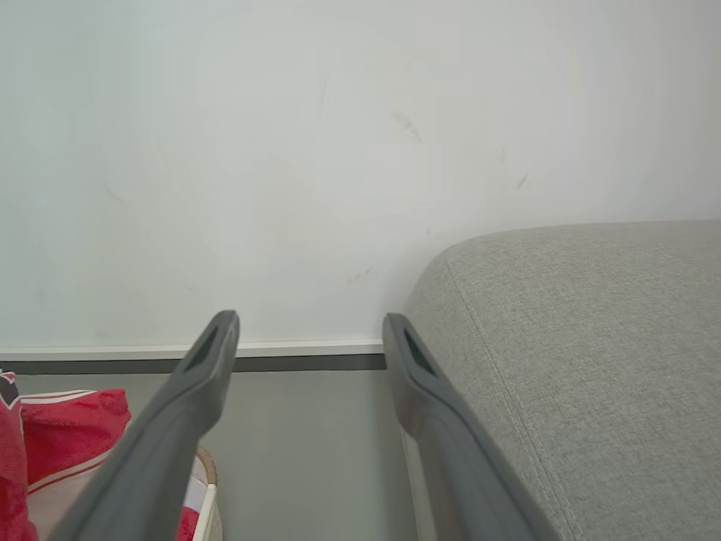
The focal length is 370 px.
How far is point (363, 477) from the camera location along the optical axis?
51.7 centimetres

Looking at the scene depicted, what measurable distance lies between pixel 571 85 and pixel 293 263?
43.0cm

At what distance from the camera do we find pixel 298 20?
1.400 ft

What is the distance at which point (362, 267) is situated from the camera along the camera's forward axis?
1.940 ft

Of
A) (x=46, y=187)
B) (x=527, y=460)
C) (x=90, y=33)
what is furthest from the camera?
(x=46, y=187)

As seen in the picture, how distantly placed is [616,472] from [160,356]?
69.0cm

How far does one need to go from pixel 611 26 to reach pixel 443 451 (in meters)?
0.562

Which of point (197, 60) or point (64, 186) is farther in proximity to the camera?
point (64, 186)

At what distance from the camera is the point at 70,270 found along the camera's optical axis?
21.95 inches

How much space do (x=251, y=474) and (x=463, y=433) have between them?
21.74 inches

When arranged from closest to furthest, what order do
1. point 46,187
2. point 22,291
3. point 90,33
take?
point 90,33 < point 46,187 < point 22,291

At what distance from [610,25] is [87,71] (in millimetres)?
622

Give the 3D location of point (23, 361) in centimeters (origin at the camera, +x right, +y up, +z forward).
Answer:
(-68.2, -18.0, 63.9)

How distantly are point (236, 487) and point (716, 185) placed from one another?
31.76 inches

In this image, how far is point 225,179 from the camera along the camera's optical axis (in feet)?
1.663

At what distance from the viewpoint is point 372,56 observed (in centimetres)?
45.1

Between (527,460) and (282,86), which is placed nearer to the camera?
(527,460)

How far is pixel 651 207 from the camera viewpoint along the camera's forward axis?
0.568 metres

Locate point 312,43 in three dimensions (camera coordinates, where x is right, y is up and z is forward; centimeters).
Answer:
(-5.8, 26.4, 43.9)

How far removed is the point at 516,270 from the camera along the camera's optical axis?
0.344 m

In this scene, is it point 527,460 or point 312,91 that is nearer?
point 527,460

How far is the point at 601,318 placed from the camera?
273 mm

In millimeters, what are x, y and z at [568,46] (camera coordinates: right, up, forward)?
(238, 258, 461)
